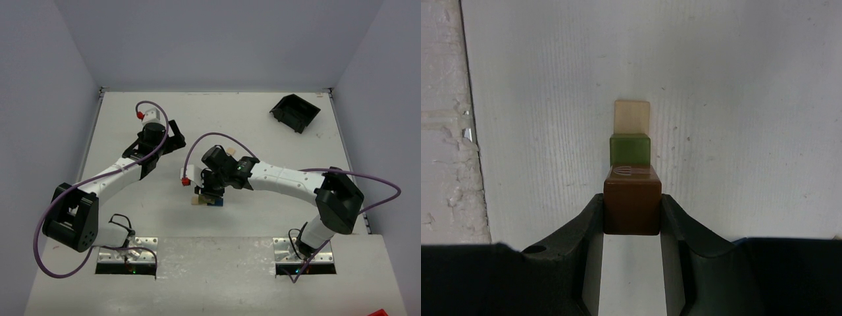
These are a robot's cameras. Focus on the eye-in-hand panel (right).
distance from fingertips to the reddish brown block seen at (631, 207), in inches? 0.7 in
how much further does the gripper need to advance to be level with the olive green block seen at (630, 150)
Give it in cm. 4.5 cm
